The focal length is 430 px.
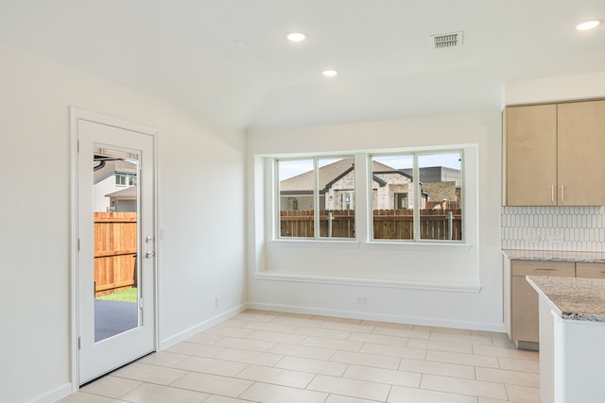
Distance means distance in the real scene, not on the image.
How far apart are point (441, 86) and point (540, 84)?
90 centimetres

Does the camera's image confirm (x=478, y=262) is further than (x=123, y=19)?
Yes

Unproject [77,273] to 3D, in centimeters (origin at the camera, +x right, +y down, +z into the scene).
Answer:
(-170, 54, 326)

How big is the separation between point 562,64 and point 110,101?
398cm

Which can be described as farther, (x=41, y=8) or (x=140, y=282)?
(x=140, y=282)

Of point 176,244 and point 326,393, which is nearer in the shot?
point 326,393

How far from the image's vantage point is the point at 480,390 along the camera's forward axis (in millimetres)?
3176

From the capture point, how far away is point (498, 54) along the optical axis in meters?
3.62

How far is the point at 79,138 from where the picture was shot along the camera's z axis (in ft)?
10.8

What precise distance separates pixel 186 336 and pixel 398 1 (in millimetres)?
3641

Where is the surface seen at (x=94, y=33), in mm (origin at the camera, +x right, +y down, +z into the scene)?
(-1428, -1153, 2951)

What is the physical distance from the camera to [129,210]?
3.77 meters

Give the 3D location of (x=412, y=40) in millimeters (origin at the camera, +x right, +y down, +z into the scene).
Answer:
(850, -1248, 3324)

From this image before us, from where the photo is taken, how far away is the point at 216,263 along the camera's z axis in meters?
5.00

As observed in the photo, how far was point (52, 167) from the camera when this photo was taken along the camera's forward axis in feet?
10.1

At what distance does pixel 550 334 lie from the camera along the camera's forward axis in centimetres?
220

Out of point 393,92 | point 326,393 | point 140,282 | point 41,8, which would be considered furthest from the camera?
point 393,92

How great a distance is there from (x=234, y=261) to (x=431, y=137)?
2812mm

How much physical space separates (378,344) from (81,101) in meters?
3.41

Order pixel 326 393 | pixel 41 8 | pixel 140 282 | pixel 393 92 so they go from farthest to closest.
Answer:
pixel 393 92 → pixel 140 282 → pixel 326 393 → pixel 41 8

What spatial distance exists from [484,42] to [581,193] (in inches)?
72.1

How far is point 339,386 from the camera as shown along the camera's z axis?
327 centimetres

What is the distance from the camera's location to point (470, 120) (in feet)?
15.5
